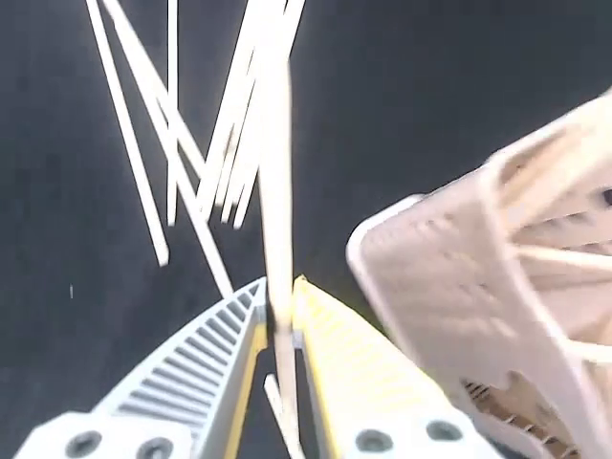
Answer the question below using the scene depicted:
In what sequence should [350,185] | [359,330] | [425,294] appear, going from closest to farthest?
[359,330] → [425,294] → [350,185]

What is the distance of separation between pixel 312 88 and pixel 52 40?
0.19 metres

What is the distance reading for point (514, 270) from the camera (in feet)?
0.51

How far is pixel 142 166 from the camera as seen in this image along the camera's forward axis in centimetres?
29.9

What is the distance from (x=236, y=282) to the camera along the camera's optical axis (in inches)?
11.63

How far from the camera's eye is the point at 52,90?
297mm

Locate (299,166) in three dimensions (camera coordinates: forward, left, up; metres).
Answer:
(0.325, -0.003, 0.043)

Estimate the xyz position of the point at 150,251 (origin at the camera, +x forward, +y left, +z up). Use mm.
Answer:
(287, 96, -19)

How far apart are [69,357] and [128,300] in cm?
4.6

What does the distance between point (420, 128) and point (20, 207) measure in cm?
29.6

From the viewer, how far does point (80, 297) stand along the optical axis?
0.27 m

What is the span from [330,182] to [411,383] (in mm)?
246

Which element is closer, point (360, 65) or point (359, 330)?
point (359, 330)

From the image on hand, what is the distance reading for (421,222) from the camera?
21.3 centimetres

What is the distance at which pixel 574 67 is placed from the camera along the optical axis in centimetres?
40.9

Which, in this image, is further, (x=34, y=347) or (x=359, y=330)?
(x=34, y=347)

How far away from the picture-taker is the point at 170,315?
28.1 cm

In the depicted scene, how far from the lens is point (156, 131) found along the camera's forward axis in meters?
0.31

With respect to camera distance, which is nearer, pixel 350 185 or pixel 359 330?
pixel 359 330

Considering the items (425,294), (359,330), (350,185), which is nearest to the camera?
(359,330)

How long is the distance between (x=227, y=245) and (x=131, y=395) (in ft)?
0.70

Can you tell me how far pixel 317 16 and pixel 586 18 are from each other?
0.28 m

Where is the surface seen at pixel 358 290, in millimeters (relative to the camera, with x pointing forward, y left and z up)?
(312, -45, -48)
